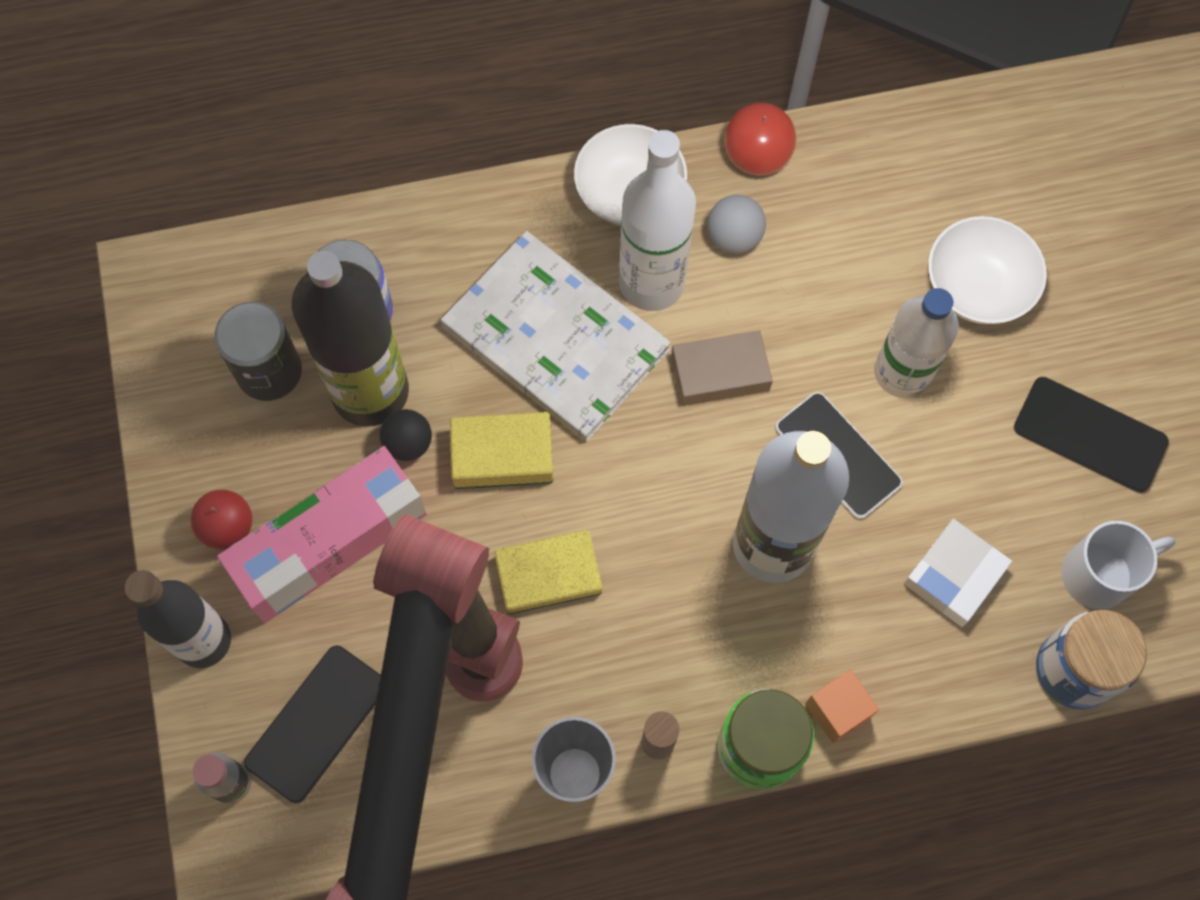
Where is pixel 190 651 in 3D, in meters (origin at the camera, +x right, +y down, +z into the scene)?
(-0.409, 0.201, 1.510)

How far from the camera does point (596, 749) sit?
151.7cm

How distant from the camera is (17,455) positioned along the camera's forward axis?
2.422 meters

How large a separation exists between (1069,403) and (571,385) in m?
0.554

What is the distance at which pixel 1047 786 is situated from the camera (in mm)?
2258

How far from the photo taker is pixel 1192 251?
1752 millimetres

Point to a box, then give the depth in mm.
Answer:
[958, 572], 1594 mm

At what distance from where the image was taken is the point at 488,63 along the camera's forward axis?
267.0 centimetres

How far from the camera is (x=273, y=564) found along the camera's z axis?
5.084 ft

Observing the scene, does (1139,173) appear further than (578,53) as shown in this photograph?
No

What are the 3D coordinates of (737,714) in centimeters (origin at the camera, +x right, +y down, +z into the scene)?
(13.3, 25.7, 146.8)

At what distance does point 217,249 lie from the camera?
1.746m

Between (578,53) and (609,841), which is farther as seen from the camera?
(578,53)

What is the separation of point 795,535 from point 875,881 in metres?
0.966

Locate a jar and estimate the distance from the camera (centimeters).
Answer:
[765, 739], 146.0 centimeters

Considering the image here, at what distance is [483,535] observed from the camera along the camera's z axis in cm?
163.4

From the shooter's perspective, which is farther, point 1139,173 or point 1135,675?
point 1139,173

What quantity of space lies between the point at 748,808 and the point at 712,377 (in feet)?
2.788

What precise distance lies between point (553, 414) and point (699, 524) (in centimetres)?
20.2
